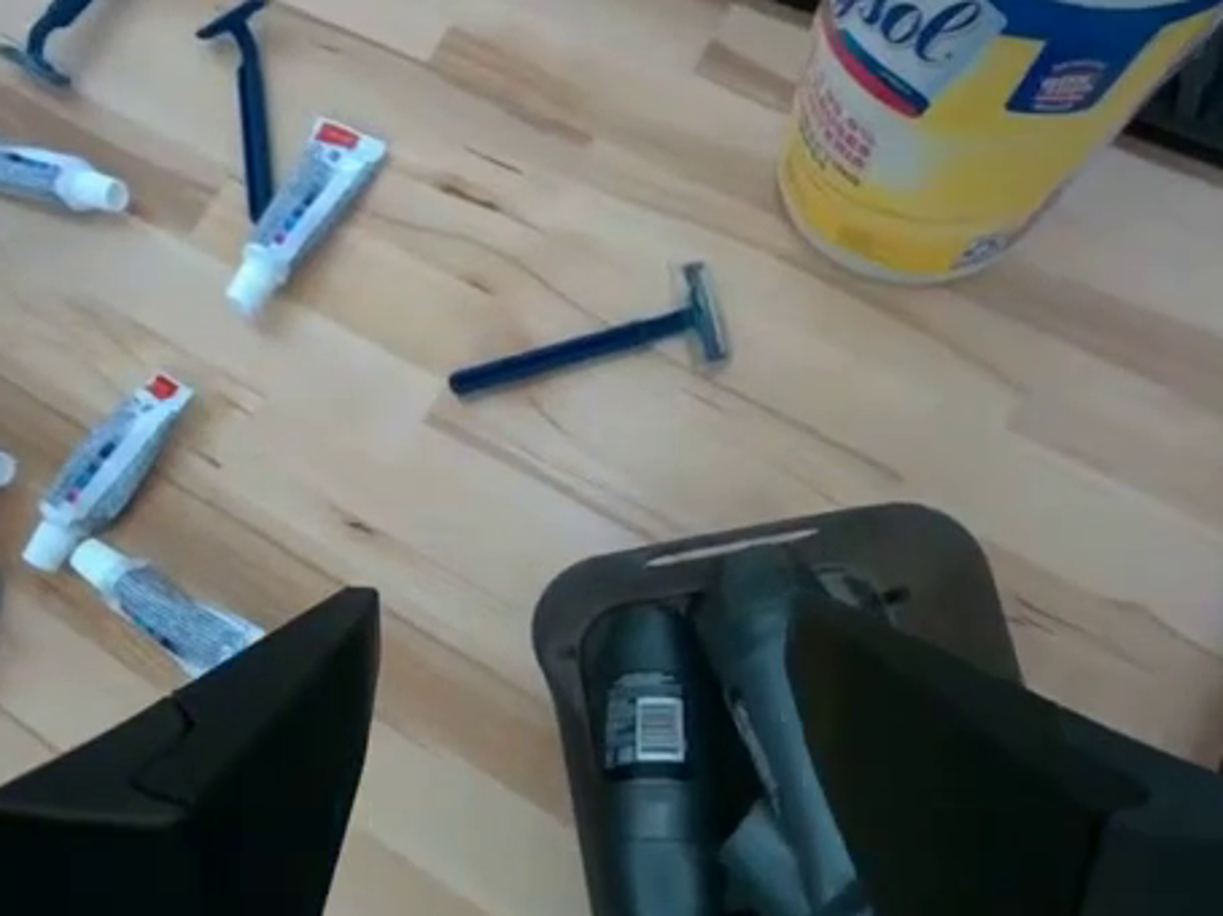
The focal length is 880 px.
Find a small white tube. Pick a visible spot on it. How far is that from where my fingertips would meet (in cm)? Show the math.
Where the fingertips would meet: at (585, 627), depth ≈ 10.9 cm
Small white tube: at (343, 152), depth ≈ 40.1 cm
Ahead = object depth - fingertip depth = 40.1 - 10.9 = 29.2 cm
Right of the fingertips ≈ -8.3 cm
Down from the fingertips ≈ -16.9 cm
Total distance = sqrt(ahead^2 + right^2 + down^2) = sqrt(29.2^2 + (-8.3)^2 + (-16.9)^2) = 34.7 cm
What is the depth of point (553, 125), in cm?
39.8
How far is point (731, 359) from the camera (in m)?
0.362
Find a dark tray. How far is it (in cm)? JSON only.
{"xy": [898, 545], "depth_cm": 26.0}
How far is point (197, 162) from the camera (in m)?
0.421
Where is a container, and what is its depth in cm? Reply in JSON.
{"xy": [971, 84], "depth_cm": 24.0}
